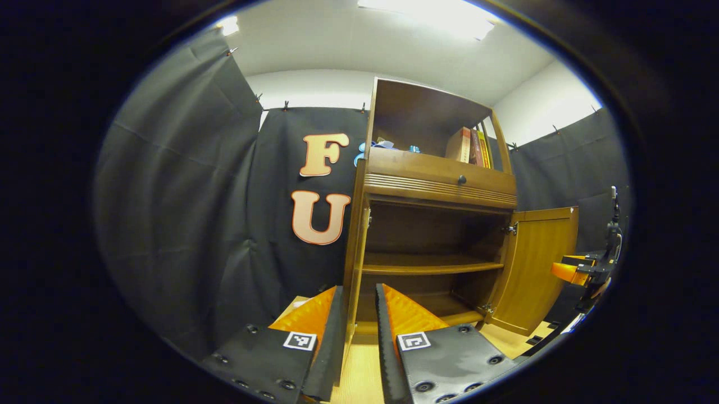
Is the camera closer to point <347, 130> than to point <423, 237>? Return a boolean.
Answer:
False
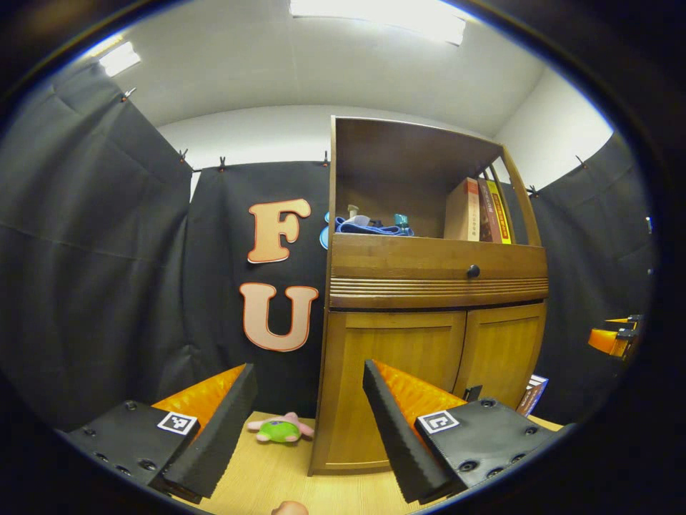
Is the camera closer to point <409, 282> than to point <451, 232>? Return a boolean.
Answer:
True
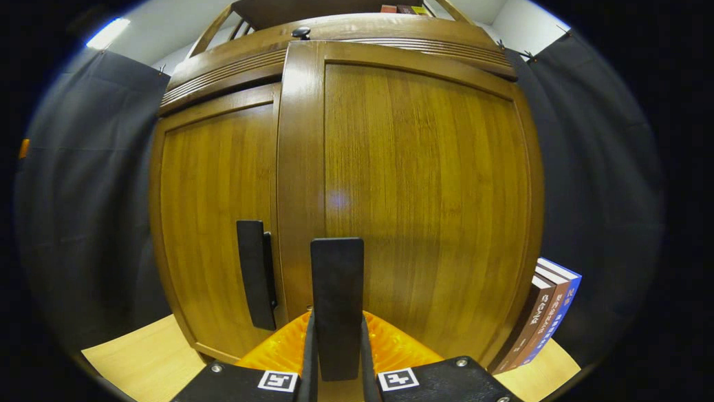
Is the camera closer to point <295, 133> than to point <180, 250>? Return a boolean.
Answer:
True
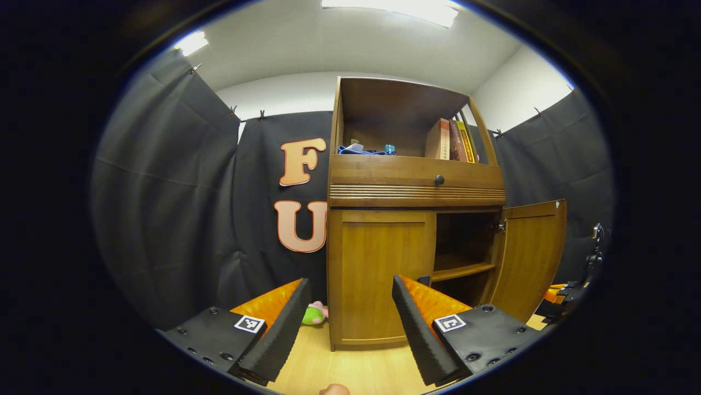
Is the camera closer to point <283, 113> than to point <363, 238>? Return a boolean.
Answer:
False
